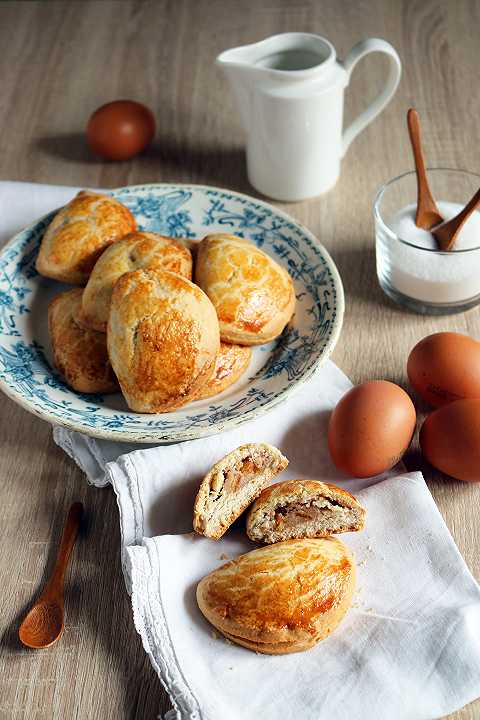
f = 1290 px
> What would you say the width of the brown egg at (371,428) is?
Close to 0.047 m.
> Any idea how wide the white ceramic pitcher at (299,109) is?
0.123 m or so.
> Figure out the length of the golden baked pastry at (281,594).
I'd say 0.080 m.
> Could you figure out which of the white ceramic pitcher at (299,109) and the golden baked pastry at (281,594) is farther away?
That would be the white ceramic pitcher.
